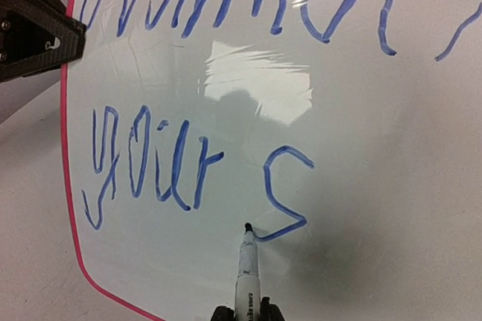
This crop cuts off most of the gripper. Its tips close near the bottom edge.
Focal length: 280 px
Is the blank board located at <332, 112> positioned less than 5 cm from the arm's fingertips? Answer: nope
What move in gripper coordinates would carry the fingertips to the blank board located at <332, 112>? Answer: 3.4 cm right, 6.1 cm up, 5.0 cm forward
